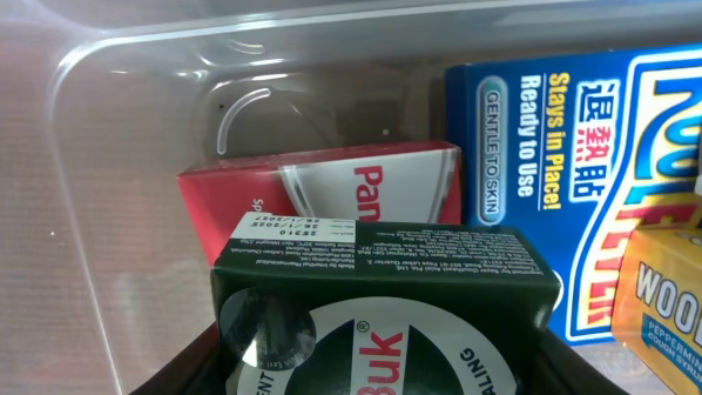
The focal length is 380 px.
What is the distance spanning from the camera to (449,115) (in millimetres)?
130

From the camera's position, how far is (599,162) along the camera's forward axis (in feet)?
0.38

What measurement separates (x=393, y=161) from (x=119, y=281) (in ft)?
0.43

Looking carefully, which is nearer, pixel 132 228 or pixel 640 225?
pixel 640 225

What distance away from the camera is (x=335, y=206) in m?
0.12

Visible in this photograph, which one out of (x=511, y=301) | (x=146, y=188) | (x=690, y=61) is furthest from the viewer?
(x=146, y=188)

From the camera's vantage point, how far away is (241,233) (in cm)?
8.1

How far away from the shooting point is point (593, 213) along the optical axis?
119 mm

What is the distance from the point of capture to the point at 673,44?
135 mm

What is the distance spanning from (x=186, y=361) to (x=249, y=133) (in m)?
0.10

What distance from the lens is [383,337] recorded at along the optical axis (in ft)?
0.23

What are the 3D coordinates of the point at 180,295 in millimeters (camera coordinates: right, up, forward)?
(-73, -42, 165)

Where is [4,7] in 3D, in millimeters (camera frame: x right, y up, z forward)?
(-124, 68, 138)

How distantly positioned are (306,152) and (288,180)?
0.03 metres

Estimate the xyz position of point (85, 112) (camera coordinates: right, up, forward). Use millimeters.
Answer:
(-101, 33, 147)

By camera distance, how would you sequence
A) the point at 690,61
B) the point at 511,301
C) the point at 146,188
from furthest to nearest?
the point at 146,188 → the point at 690,61 → the point at 511,301

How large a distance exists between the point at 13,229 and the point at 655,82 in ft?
0.78

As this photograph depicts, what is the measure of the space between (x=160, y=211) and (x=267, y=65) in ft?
0.24

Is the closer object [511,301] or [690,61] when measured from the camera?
[511,301]

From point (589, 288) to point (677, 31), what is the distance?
3.94 inches

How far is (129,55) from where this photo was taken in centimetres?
14.1

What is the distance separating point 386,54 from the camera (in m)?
0.14

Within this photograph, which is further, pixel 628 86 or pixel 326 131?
pixel 326 131
